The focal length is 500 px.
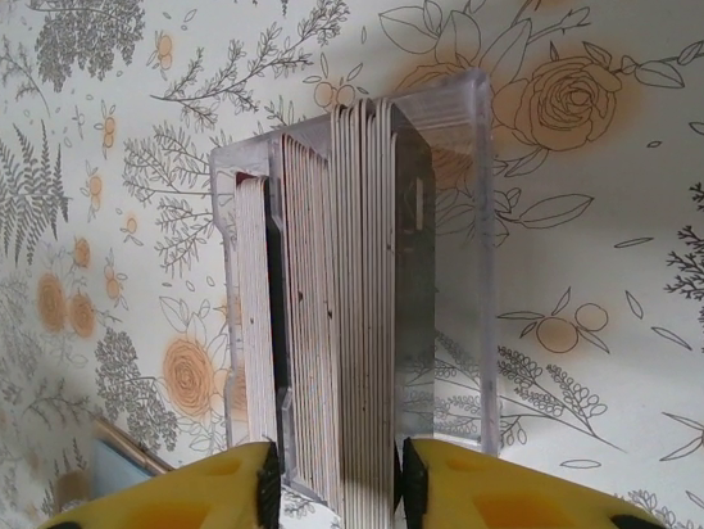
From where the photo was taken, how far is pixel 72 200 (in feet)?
0.998

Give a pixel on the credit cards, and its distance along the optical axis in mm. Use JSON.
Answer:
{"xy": [350, 322], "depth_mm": 98}

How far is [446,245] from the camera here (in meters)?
0.162

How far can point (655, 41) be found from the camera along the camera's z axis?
0.132 metres

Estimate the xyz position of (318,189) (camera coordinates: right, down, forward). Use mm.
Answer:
(-7, -16, 107)

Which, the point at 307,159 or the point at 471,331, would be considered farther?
the point at 471,331

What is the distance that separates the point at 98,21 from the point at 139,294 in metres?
0.155

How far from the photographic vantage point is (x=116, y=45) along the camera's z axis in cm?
26.7

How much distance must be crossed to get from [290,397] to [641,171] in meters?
0.110

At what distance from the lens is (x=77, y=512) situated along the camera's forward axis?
64 millimetres

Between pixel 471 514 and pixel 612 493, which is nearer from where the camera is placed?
pixel 471 514

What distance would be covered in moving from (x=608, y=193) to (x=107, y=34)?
0.873ft

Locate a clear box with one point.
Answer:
[460,221]

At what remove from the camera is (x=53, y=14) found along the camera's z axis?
0.302m

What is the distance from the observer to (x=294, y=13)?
0.197 m

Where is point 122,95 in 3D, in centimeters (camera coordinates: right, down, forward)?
(-12.4, -9.1, 26.6)

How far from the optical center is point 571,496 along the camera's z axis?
0.221ft

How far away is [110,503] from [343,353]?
48mm

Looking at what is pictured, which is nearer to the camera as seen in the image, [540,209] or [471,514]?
[471,514]
